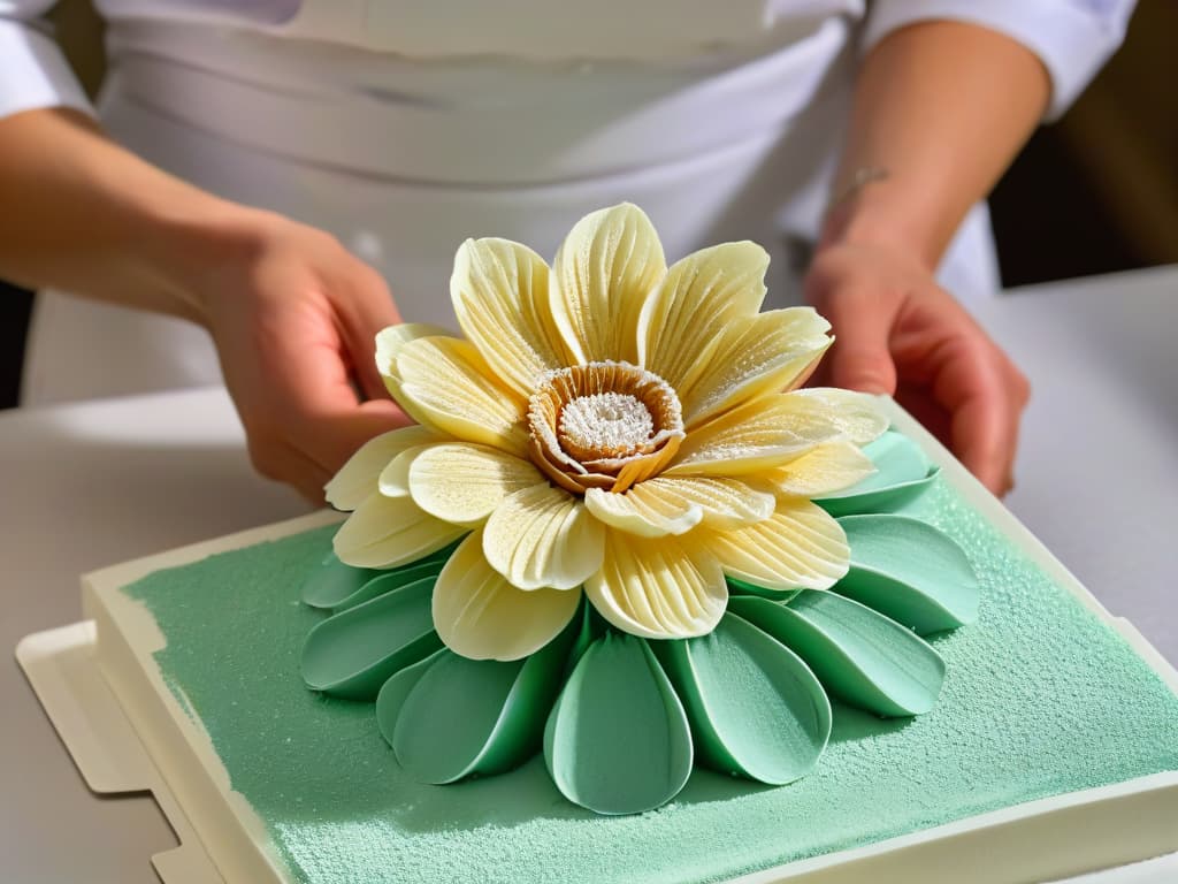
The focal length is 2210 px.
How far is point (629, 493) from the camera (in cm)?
62.7
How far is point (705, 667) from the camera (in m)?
0.617
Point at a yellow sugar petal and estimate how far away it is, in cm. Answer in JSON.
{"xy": [755, 437], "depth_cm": 63.7}
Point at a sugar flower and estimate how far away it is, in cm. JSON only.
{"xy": [604, 444], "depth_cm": 62.6}
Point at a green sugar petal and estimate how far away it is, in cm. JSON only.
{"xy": [854, 650], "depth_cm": 62.6}
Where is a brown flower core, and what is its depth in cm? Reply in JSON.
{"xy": [603, 426], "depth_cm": 63.2}
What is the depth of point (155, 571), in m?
0.692
